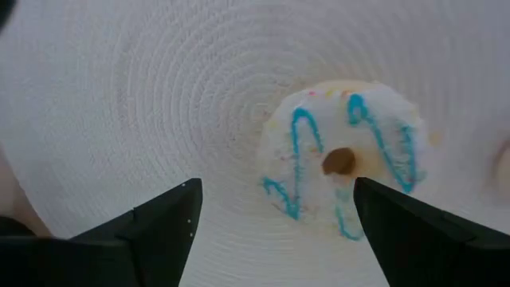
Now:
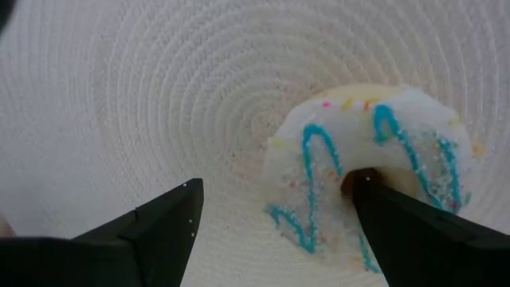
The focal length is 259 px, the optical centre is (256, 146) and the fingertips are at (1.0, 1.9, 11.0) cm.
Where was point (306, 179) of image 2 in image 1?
[293, 154]
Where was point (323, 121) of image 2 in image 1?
[308, 106]
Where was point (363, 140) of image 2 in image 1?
[340, 122]
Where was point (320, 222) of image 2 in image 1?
[304, 192]
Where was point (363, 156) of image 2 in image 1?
[340, 136]
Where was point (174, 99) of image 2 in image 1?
[186, 88]
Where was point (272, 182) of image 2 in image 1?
[266, 156]
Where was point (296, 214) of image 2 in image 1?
[284, 184]
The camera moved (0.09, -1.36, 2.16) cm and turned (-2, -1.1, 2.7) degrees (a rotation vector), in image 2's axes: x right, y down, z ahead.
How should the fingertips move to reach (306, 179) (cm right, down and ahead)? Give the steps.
In image 1: (293, 154)
Lens distortion: small
Corrected for the turn = (293, 154) rotated by (2, 1.1, -2.7) degrees = (298, 143)
Disparity in y = 143 − 179 = -36 px
Pixels from centre = 143 − 146 = -3 px
Depth = (focal length × move down − pixels from centre × move ahead) ÷ disparity = (259 × (-1.36) − (-3) × 2.16) ÷ (-36) = (-352.24 − (-6.48)) ÷ (-36) = -345.76 ÷ (-36) = 9.6 cm
Right of the camera = (x − centre x) × depth ÷ focal length = (306 − 256) × 9.6 ÷ 259 = 1.9 cm
Down from the camera = (y − centre y) × depth ÷ focal length = (179 − 146) × 9.6 ÷ 259 = 1.2 cm
From the fingertips = (right, down, depth) − fingertips = (1.9, 1.2, 9.6) − (1.0, 1.9, 11.0) = (0.9, -0.7, -1.4) cm
Between the fingers? maybe
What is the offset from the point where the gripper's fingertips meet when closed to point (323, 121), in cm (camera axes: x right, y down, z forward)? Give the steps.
In image 1: (308, 106)
Lens distortion: small
Corrected for the turn = (308, 106) rotated by (2, 1.1, -2.7) degrees = (311, 94)
Disparity in y = 94 − 121 = -27 px
Pixels from centre = 94 − 146 = -52 px
Depth = (focal length × move down − pixels from centre × move ahead) ÷ disparity = (259 × (-1.36) − (-52) × 2.16) ÷ (-27) = (-352.24 − (-112.32)) ÷ (-27) = -239.92 ÷ (-27) = 8.9 cm
Right of the camera = (x − centre x) × depth ÷ focal length = (323 − 256) × 8.9 ÷ 259 = 2.3 cm
Down from the camera = (y − centre y) × depth ÷ focal length = (121 − 146) × 8.9 ÷ 259 = -0.9 cm
From the fingertips = (right, down, depth) − fingertips = (2.3, -0.9, 8.9) − (1.0, 1.9, 11.0) = (1.3, -2.8, -2.1) cm
Between the fingers? no
